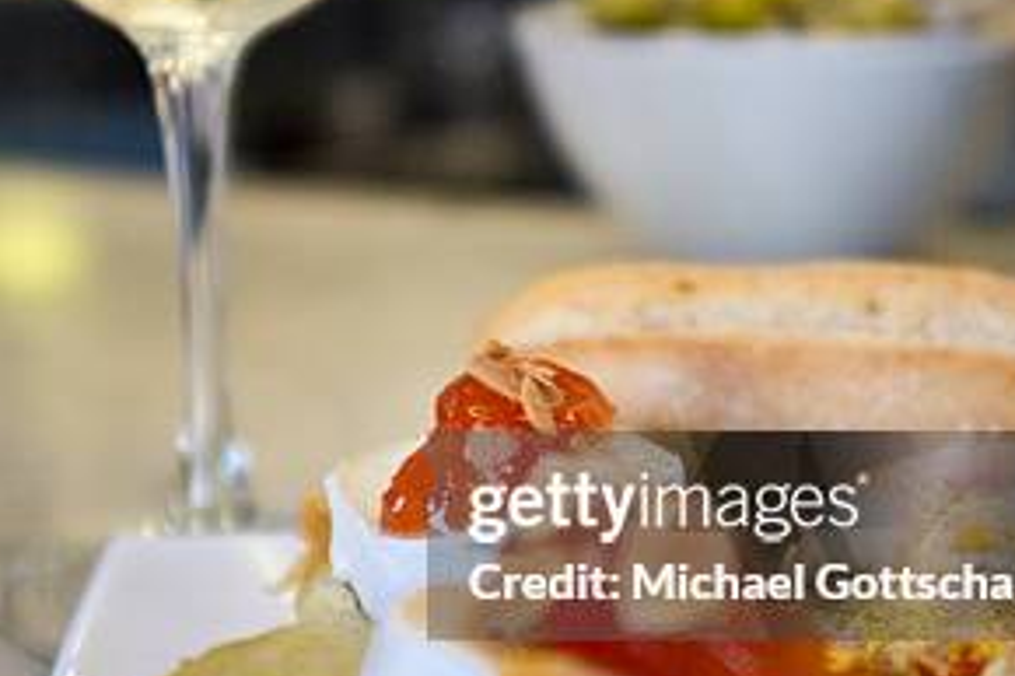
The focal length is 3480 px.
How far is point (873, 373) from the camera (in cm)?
58.2
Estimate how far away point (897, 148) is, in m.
0.835
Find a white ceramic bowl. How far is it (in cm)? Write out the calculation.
Position in the image: (771, 131)
Opposite edges: (544, 117), (1006, 145)
Size in pixels = sqrt((1006 - 544)**2 + (145 - 117)**2) = 463 px
Physical size ~ 11.1 cm
Depth = focal length * physical size / size in pixels = 3480 * 11.1 / 463 = 83.4 cm
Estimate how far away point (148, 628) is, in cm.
49.7
